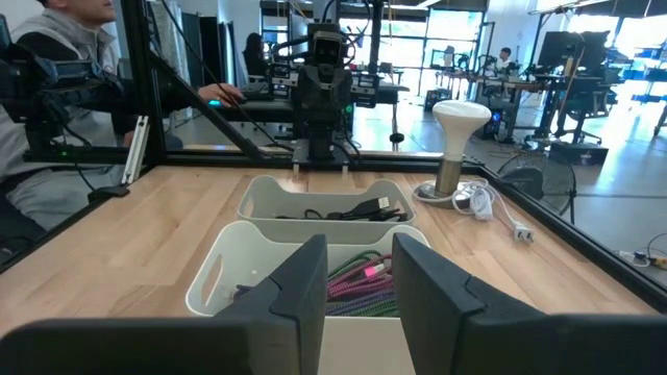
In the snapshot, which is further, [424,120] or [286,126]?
[424,120]

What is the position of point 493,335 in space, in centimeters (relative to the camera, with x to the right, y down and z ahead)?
(2.6, 2.4, 5.4)

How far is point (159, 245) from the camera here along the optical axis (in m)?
0.441

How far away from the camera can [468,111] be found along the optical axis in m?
0.548

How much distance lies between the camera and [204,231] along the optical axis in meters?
0.478

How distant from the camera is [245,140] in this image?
2.400 feet

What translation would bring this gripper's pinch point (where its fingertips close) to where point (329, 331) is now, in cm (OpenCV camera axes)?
(-1.1, 7.7, 11.7)

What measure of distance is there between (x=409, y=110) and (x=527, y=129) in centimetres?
174.3

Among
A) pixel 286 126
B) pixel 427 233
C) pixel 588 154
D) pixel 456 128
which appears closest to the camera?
pixel 427 233

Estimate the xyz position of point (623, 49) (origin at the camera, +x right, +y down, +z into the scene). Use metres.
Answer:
(3.877, -1.853, 4.443)

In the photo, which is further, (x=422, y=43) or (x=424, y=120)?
(x=424, y=120)

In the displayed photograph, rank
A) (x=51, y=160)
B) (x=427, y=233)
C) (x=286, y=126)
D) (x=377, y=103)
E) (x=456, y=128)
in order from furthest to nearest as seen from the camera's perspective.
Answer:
(x=286, y=126) → (x=51, y=160) → (x=377, y=103) → (x=456, y=128) → (x=427, y=233)

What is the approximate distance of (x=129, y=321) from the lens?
0.035m

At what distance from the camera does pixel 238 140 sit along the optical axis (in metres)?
0.728

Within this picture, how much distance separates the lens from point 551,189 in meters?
2.262

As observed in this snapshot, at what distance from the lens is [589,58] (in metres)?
3.745

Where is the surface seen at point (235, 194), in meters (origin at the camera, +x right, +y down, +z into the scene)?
(-0.172, 0.009, 0.607)

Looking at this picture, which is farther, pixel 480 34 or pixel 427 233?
pixel 480 34

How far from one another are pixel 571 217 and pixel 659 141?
3938mm

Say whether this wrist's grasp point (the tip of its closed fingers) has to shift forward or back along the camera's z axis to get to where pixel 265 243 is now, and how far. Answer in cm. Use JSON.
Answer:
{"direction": "forward", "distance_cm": 23.9}

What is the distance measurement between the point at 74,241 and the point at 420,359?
507 millimetres

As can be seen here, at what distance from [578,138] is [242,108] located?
14.846ft

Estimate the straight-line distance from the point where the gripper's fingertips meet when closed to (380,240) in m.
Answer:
0.248

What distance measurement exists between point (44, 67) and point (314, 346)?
0.782m

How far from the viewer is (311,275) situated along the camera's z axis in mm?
74

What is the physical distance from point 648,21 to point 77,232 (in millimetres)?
6227

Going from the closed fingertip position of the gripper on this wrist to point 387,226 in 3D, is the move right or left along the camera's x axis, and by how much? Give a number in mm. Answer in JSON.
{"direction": "right", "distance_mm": 47}
